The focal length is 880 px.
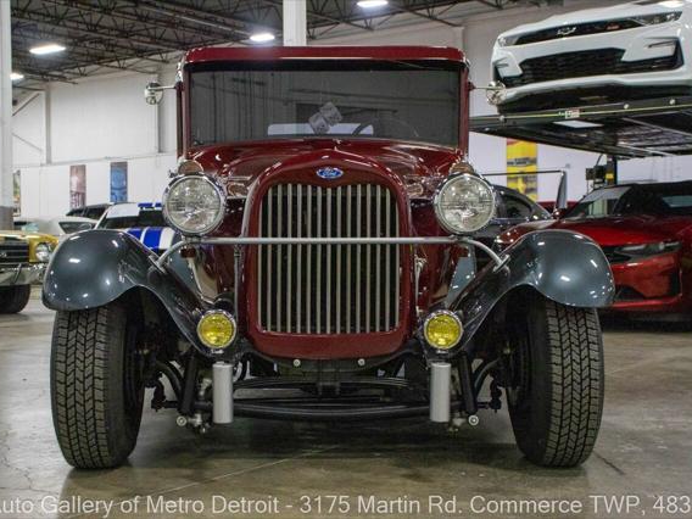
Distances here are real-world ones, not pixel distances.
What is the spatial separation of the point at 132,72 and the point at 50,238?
20.3 meters

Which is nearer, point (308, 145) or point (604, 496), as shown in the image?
point (604, 496)

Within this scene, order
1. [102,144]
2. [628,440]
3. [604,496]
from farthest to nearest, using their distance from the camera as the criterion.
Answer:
1. [102,144]
2. [628,440]
3. [604,496]

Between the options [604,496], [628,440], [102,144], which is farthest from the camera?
[102,144]

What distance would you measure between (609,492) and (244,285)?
1.52 meters

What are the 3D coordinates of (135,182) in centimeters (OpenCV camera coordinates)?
(-683, -251, 2847)

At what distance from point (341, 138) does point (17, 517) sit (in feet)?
7.13

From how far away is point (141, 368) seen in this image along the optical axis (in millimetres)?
3635

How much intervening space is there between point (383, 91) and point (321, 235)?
4.04ft

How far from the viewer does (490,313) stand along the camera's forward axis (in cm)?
352

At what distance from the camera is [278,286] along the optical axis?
10.8ft

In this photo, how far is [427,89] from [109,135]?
2698cm

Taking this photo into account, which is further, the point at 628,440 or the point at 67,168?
the point at 67,168

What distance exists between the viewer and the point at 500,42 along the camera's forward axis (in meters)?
8.14

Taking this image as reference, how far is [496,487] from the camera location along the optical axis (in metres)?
3.20

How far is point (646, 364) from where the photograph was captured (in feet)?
20.4

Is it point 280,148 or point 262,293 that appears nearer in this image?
point 262,293

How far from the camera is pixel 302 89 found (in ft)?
13.8

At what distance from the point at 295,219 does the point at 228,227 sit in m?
0.56

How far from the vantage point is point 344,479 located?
3.31 meters

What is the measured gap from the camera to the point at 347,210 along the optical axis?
328cm

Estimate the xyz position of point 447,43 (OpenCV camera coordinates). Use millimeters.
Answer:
(2576, -5480, 22327)

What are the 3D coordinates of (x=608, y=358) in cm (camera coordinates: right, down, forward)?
(195, 74, 655)
